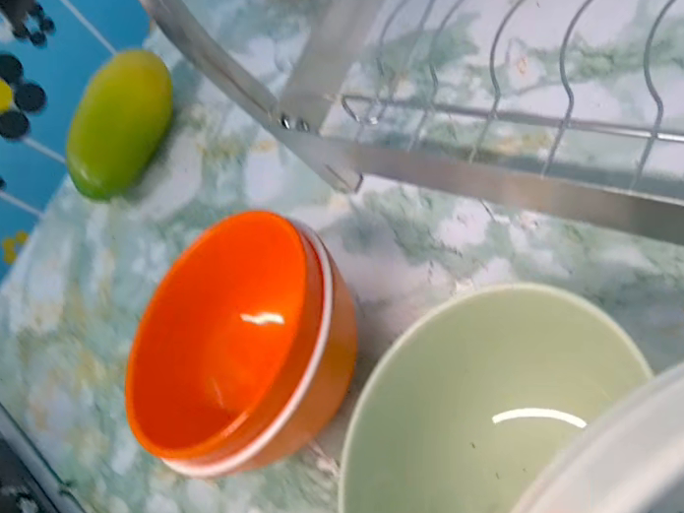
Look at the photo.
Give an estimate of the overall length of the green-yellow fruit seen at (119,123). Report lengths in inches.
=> Approx. 4.7 in
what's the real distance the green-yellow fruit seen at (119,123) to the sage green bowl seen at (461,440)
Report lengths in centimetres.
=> Approx. 38.7 cm
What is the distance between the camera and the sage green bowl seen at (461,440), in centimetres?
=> Approx. 26.3 cm
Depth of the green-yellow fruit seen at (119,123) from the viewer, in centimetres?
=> Approx. 50.0 cm
